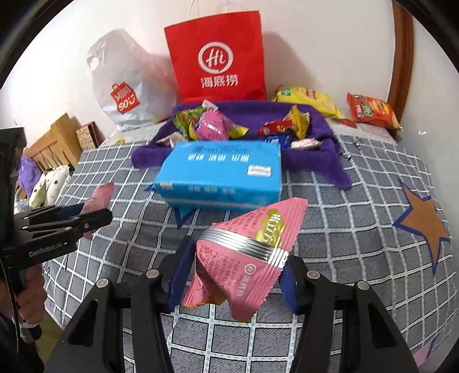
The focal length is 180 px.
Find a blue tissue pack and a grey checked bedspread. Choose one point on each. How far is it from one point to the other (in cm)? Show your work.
Blue tissue pack: at (225, 175), depth ≈ 19.7 cm
Grey checked bedspread: at (348, 238), depth ≈ 18.6 cm
Difference in the image plane ≈ 17.3 cm
Depth difference = 19.7 - 18.6 = 1.1 cm
Distance = √(difference in the image plane² + depth difference²) = √(17.3² + 1.1²) = 17.3 cm
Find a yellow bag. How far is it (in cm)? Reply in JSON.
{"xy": [295, 95], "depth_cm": 38.7}
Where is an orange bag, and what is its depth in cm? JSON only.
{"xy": [370, 110], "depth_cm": 35.4}
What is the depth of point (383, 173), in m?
0.24
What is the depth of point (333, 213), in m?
0.21
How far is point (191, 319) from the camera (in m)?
0.15
